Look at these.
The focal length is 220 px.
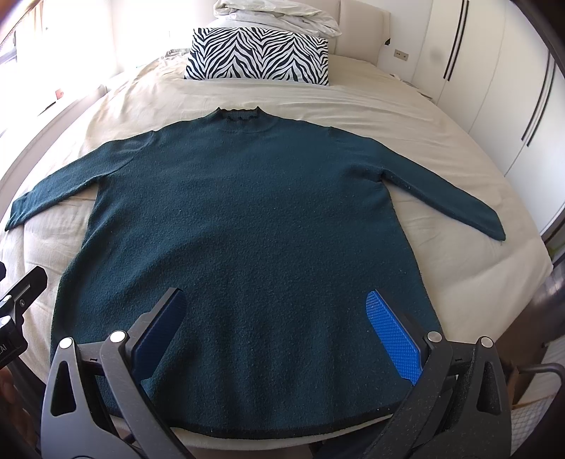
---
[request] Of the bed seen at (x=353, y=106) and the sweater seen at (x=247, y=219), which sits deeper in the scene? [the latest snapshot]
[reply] the bed
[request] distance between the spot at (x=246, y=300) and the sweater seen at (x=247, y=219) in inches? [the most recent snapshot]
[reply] 4.0 inches
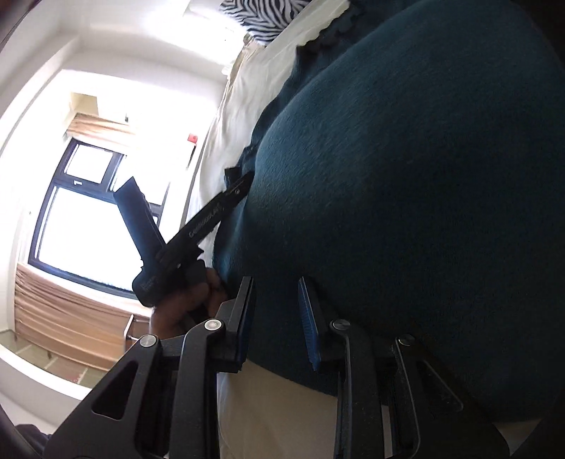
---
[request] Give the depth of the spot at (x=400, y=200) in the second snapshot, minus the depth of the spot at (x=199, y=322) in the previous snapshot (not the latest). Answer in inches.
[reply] -4.3 inches
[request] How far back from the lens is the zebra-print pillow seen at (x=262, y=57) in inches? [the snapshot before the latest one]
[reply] 25.3 inches
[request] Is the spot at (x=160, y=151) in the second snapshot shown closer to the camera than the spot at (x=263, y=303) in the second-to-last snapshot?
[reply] no
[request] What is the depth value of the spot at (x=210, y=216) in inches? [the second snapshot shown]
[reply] 8.7 inches
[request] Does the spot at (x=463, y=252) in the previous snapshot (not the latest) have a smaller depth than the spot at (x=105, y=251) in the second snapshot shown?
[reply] yes
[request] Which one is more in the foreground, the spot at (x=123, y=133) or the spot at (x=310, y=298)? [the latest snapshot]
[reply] the spot at (x=310, y=298)
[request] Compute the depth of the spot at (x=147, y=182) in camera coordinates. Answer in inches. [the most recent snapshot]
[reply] 99.2 inches
